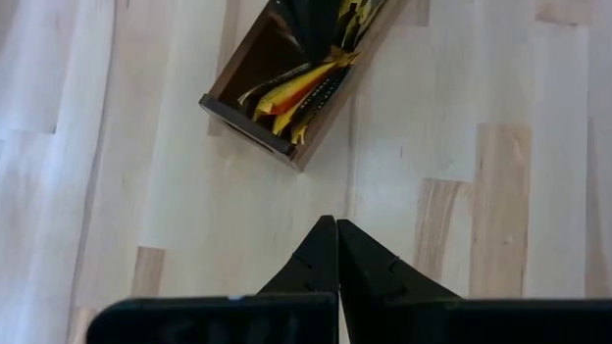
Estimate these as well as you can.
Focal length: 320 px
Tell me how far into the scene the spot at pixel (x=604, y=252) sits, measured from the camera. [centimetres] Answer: 23.8
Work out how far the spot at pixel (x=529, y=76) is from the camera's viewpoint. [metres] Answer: 0.257
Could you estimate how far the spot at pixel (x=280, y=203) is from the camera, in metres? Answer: 0.256
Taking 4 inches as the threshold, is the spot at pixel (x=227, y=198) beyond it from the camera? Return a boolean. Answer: true
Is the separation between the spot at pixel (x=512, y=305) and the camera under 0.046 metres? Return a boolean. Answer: true
